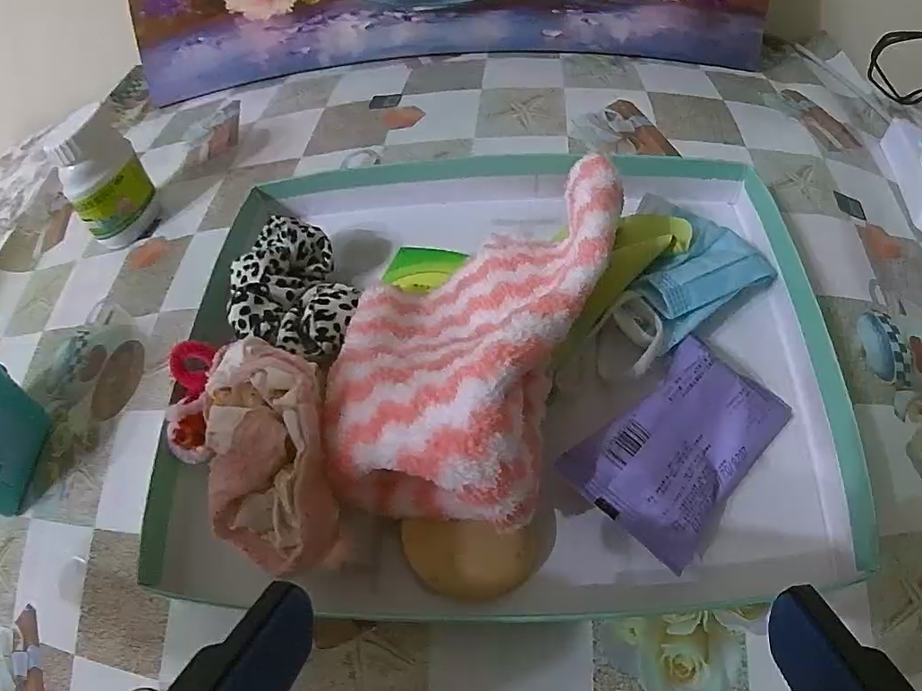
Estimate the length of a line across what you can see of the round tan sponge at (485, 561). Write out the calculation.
Actual size ≈ 5.0 cm
Edges: (406, 558), (536, 563)
Apparent size = √((536 - 406)² + (563 - 558)²) = 130 px
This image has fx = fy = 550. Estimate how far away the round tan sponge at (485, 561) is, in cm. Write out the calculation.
Distance = focal length · actual size / apparent size = 550 · 5.0 / 130 = 21.2 cm
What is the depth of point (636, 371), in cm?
23.1
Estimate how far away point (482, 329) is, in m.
0.196
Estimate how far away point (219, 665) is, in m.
0.070
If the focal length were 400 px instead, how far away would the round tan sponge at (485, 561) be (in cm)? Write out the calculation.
Distance = focal length · actual size / apparent size = 400 · 5.0 / 130 = 15.4 cm
